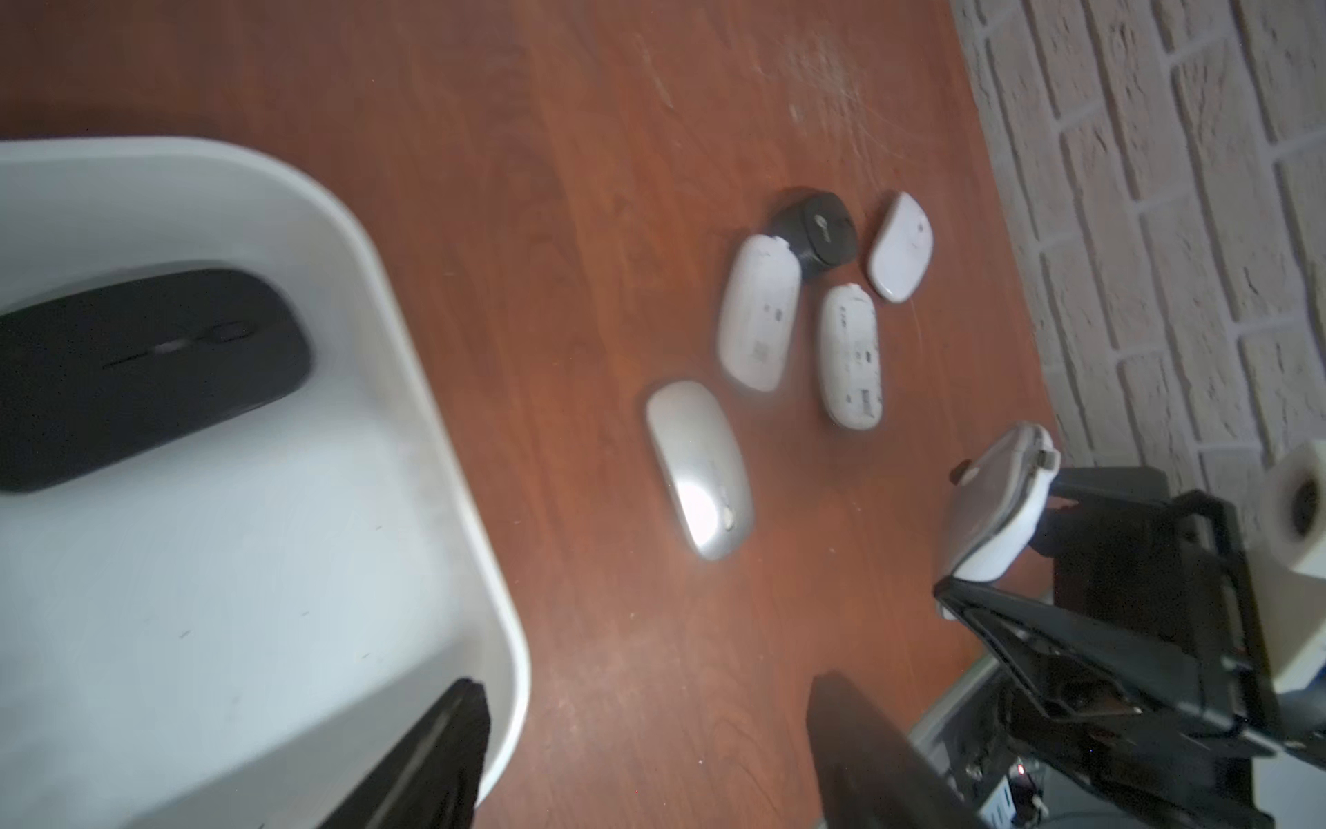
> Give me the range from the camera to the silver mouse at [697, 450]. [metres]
0.296 metres
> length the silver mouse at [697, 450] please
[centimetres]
11.0 centimetres
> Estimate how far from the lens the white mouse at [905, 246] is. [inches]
17.0 inches
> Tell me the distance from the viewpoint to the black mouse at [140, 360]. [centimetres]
17.2 centimetres
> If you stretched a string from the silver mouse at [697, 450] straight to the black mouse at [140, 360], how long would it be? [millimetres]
254 millimetres
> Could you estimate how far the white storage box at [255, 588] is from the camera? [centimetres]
19.5 centimetres
